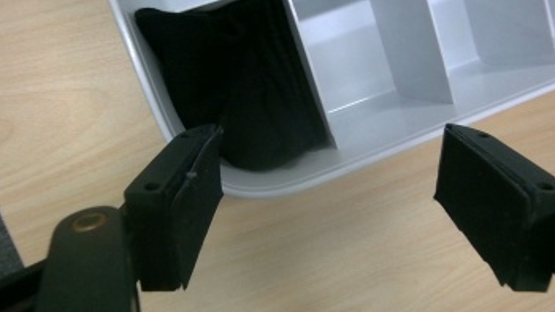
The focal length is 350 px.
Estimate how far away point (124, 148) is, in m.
0.187
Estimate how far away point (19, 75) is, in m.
0.173
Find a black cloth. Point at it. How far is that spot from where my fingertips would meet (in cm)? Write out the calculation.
Where the fingertips would meet: pixel (324, 148), depth ≈ 11.4 cm
Black cloth: pixel (224, 48), depth ≈ 14.5 cm
Ahead = object depth − fingertip depth = 14.5 − 11.4 = 3.1 cm
Right of the fingertips ≈ -3.9 cm
Down from the fingertips ≈ -4.0 cm
Total distance = √(ahead² + right² + down²) = √(3.1² + (-3.9)² + (-4.0)²) = 6.4 cm
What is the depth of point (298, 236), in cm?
21.3
